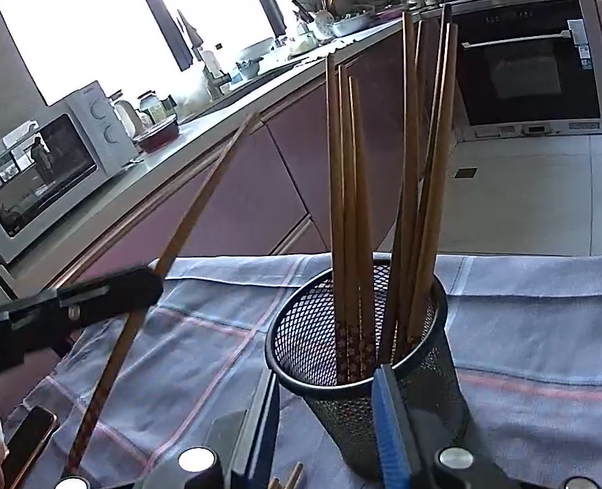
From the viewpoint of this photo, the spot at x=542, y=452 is 18 centimetres away.
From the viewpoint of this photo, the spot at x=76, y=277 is 73 centimetres away.
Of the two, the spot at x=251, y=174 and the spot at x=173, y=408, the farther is the spot at x=251, y=174.
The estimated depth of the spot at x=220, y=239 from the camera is 100 centimetres.
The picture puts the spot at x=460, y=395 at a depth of 21 centimetres.
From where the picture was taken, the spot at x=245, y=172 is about 106 centimetres away.
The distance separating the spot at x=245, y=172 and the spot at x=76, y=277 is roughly 51 centimetres.
